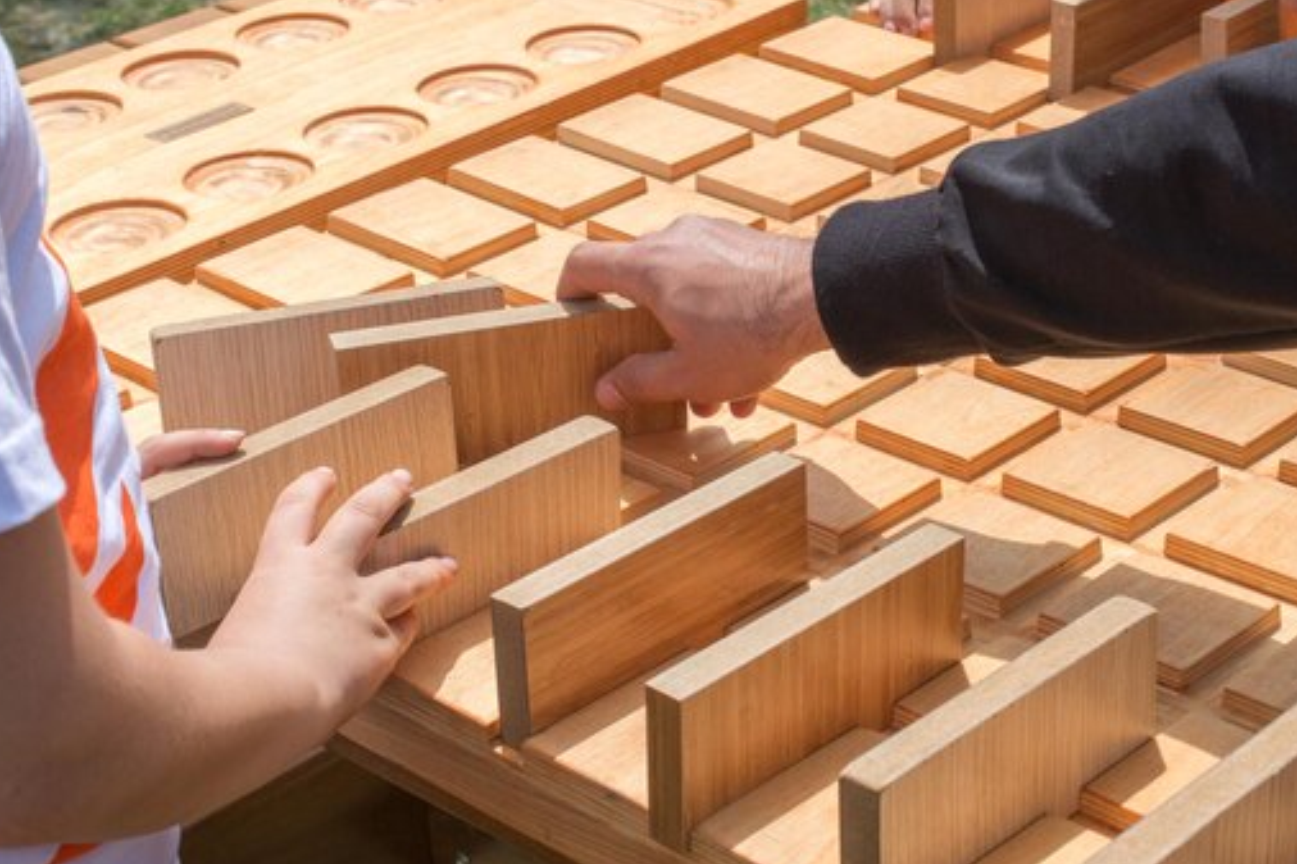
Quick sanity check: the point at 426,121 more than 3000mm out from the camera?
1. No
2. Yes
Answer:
1
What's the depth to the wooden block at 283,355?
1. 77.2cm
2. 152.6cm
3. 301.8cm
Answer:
2
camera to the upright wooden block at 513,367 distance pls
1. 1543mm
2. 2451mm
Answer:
1
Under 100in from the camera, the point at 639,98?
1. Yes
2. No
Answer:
1
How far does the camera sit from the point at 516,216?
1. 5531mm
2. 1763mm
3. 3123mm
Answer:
2
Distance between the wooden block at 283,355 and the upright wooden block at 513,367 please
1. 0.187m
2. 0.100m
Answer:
2
